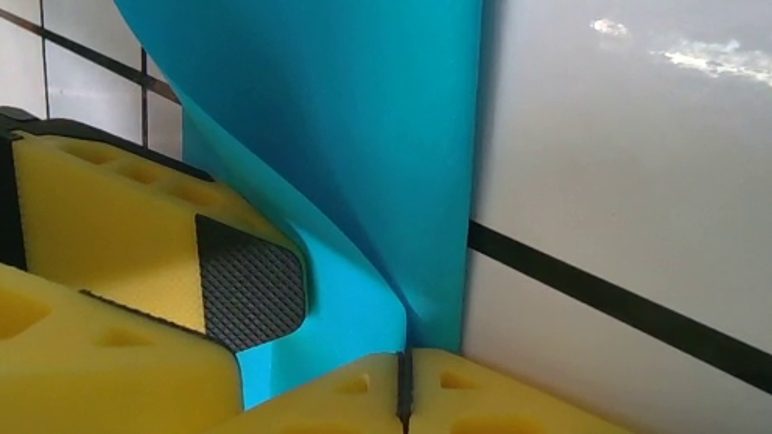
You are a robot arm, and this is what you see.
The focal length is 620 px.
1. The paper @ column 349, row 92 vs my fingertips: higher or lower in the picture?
In the picture, the paper @ column 349, row 92 appears higher than the fingertips.
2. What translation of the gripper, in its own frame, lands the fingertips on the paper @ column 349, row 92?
Shift 1 centimeter left, 4 centimeters up and 2 centimeters forward.
